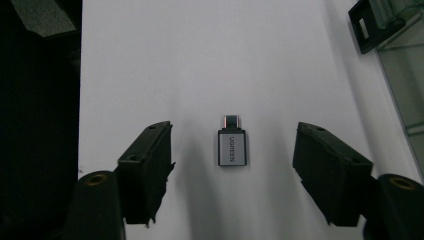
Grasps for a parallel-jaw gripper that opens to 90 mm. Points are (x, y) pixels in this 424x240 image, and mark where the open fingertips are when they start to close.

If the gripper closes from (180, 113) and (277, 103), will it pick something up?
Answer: No

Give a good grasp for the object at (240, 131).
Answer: [[196, 141], [266, 140]]

